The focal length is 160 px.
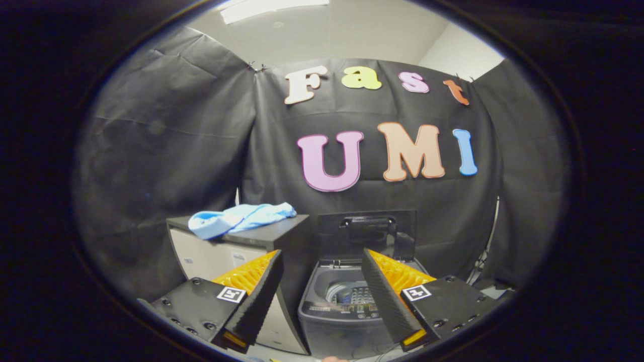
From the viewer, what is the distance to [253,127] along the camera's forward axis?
0.726 metres

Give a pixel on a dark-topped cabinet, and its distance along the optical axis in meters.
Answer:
(274, 232), 0.303 meters

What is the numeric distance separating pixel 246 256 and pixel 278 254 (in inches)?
7.10

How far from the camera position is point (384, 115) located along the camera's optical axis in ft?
2.222

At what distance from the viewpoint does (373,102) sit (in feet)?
2.256

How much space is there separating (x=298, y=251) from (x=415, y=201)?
55.7 cm

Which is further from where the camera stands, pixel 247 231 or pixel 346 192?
pixel 346 192

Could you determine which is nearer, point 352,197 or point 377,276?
point 377,276

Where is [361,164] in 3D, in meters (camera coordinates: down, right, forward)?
(-0.118, 0.160, 0.695)

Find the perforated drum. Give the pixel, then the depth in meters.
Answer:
[352, 294], 0.344 meters

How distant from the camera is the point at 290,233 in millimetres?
333

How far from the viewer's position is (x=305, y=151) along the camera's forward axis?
2.422ft

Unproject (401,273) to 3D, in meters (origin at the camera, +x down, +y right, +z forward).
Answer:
(0.070, 0.054, 0.093)

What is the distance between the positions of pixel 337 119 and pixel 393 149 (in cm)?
29.8

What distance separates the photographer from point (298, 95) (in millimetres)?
744

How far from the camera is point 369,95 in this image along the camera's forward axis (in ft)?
2.269

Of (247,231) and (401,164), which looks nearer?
(247,231)

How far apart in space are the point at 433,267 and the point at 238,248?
0.873m

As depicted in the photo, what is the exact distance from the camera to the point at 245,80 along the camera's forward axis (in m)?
0.656

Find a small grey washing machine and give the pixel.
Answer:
[338, 311]
